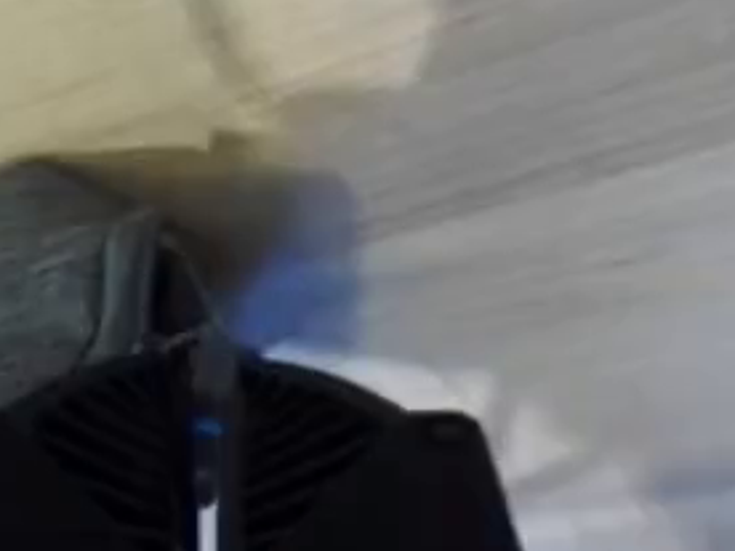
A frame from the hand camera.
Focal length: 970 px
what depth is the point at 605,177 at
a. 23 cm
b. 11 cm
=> a
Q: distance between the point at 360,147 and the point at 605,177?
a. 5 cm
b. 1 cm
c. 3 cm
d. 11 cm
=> a
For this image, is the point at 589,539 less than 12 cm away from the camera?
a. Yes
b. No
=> b
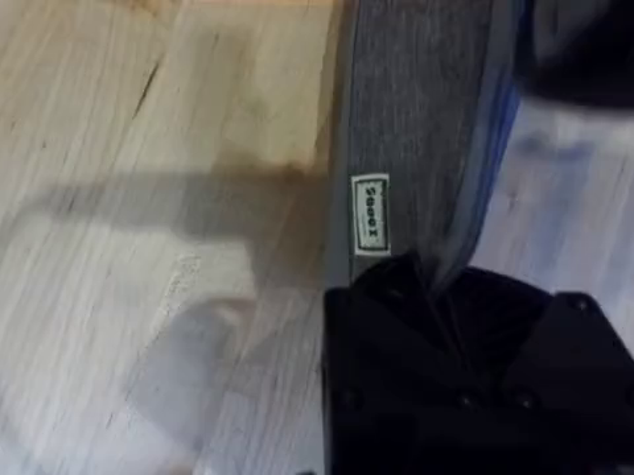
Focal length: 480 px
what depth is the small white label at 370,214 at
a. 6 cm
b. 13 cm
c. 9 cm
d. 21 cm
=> d
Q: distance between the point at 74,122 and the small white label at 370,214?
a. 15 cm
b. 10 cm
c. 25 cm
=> a
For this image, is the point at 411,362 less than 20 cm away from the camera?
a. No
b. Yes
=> b
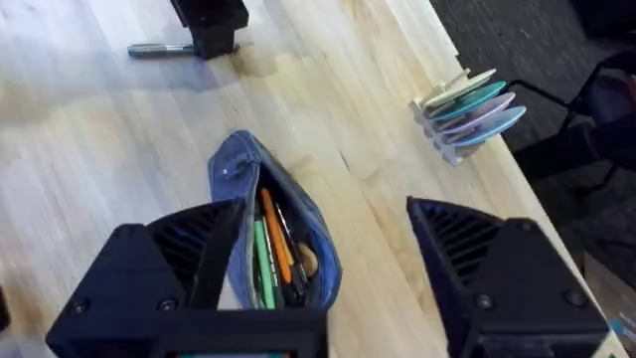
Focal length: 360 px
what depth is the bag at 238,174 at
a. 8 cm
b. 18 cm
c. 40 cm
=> c
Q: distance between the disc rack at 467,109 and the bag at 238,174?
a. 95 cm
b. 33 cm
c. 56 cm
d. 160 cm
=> b
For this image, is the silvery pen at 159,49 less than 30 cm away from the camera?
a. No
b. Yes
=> a
